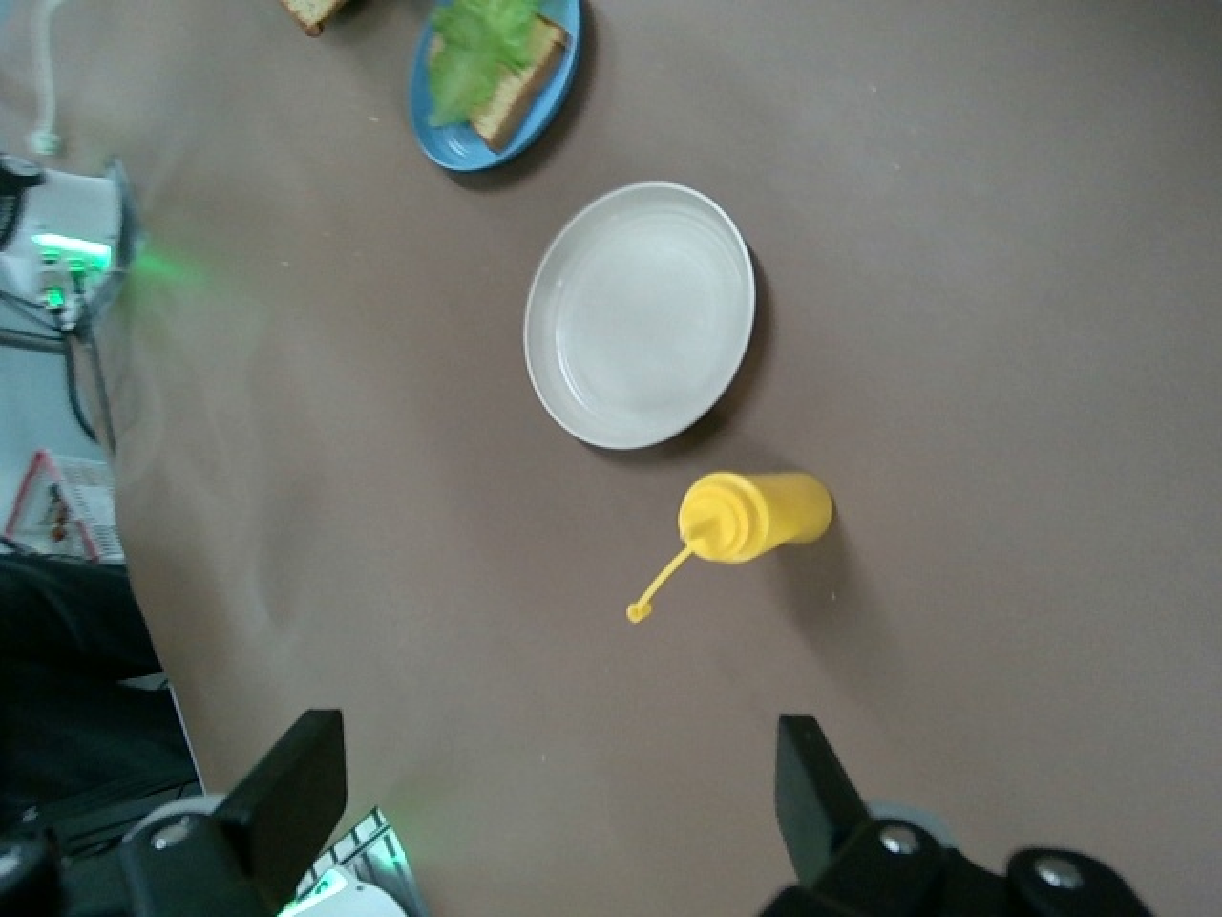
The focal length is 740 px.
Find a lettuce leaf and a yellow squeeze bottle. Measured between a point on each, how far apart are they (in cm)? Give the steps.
Lettuce leaf: at (485, 33), depth ≈ 63.3 cm
Yellow squeeze bottle: at (736, 516), depth ≈ 35.9 cm
Gap in the image plane ≈ 43.1 cm
Depth gap = 63.3 - 35.9 = 27.4 cm
Distance = sqrt(gap in the image plane^2 + depth gap^2) = sqrt(43.1^2 + 27.4^2) = 51.1 cm
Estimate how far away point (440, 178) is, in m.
0.70
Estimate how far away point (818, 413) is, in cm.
48.7
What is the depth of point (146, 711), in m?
0.89
